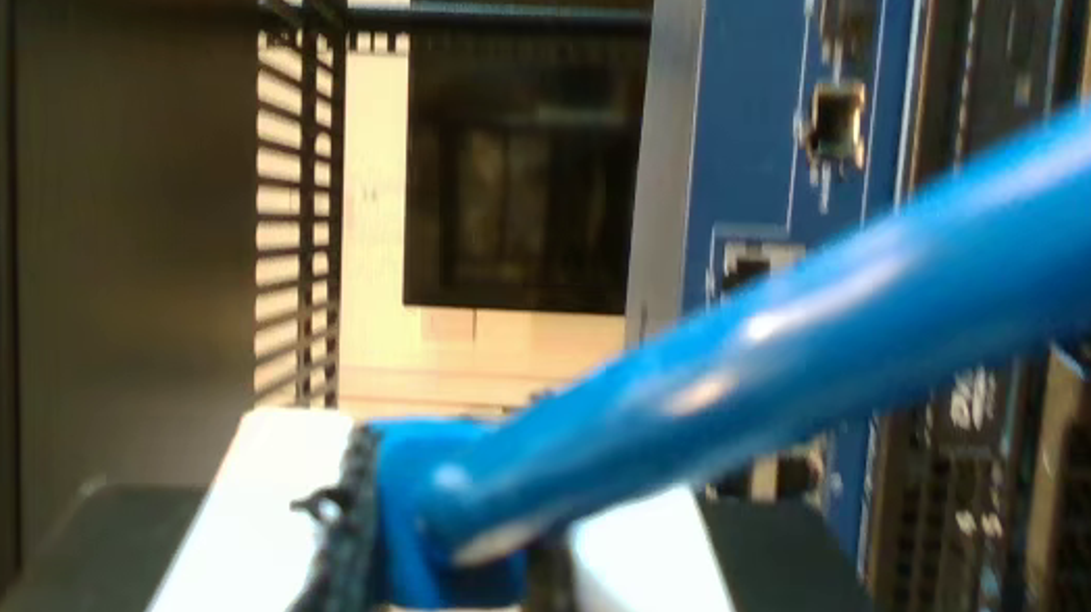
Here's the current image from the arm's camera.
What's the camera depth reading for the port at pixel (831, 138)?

0.272 meters

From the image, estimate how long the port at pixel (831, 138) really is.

0.017 meters

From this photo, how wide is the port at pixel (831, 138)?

0.011 meters

